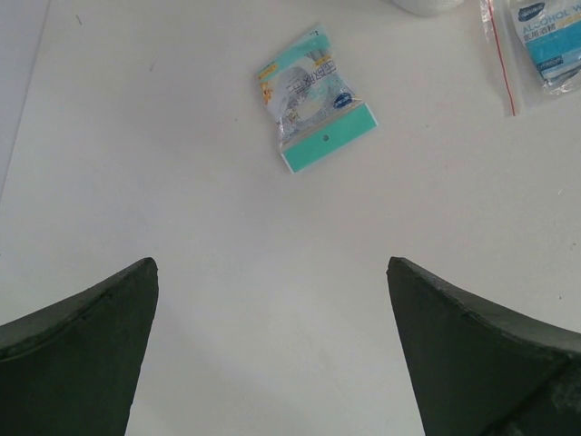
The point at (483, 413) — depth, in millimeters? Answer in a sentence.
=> In this image, the depth of the point at (483, 413) is roughly 82 millimeters.
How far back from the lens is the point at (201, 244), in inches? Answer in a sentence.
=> The point at (201, 244) lies at roughly 15.1 inches from the camera.
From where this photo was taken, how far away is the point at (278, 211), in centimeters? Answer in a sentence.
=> The depth of the point at (278, 211) is 34.7 centimeters.
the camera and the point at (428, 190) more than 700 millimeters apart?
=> no
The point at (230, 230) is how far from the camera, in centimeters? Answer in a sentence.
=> Looking through the camera, the point at (230, 230) is about 36.9 centimeters away.
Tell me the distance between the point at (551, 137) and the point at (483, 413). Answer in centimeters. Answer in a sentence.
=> The point at (551, 137) and the point at (483, 413) sit about 23.9 centimeters from each other.
